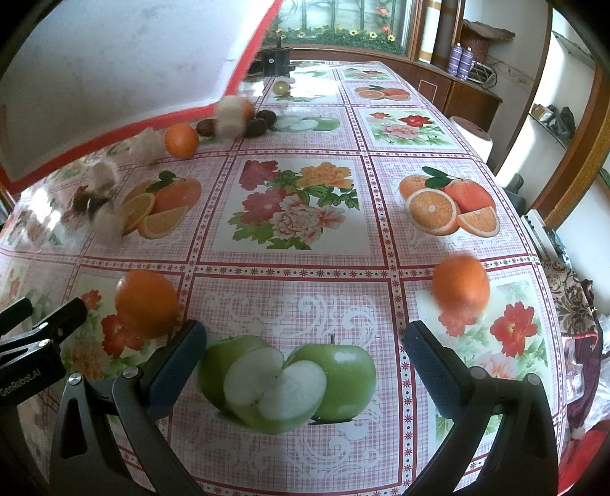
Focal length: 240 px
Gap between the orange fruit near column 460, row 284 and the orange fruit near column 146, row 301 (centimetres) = 13.3
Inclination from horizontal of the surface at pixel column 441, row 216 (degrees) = 5
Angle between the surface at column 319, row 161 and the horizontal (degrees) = 0
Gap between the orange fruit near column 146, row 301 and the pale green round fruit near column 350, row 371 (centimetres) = 5.9
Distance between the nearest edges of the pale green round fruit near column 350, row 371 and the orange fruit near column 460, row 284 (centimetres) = 4.6
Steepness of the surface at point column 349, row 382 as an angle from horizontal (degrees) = 2
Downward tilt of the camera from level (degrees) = 56
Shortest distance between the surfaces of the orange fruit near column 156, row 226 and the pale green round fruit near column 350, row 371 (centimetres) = 11.6
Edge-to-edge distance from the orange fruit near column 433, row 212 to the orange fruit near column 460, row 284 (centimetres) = 3.0
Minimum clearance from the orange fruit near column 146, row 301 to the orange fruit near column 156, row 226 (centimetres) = 4.6
